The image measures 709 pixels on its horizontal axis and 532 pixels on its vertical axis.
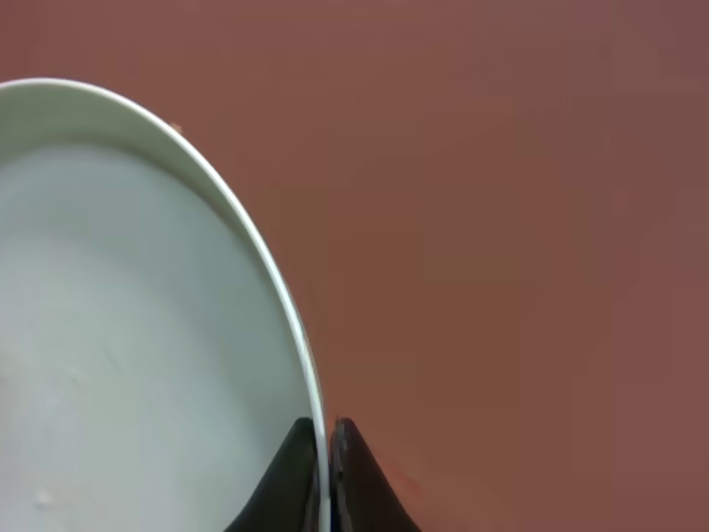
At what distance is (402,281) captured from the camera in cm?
43.1

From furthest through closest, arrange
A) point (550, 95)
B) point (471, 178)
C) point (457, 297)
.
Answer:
point (457, 297) → point (471, 178) → point (550, 95)

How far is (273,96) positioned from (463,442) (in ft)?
1.206

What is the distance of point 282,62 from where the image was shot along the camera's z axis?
1.254ft

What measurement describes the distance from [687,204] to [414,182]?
0.629ft

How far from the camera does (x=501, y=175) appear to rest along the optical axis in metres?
0.374

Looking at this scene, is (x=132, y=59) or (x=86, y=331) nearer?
(x=86, y=331)

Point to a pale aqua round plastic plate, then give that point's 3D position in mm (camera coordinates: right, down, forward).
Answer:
(77,325), at (-80, 17, 133)

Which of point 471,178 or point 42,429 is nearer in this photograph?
point 42,429

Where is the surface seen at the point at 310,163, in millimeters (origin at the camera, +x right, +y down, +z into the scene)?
(-38, -88, 410)

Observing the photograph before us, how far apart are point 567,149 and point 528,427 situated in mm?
253

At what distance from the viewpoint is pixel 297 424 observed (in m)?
0.086

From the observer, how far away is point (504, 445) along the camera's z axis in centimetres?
46.7

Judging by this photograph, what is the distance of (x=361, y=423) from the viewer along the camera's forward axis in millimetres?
500

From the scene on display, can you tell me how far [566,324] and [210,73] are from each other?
1.203 ft

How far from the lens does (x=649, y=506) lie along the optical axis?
0.450 m

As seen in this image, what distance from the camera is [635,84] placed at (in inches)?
12.90

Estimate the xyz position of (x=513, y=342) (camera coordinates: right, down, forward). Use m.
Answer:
(0.137, 0.066, 0.426)
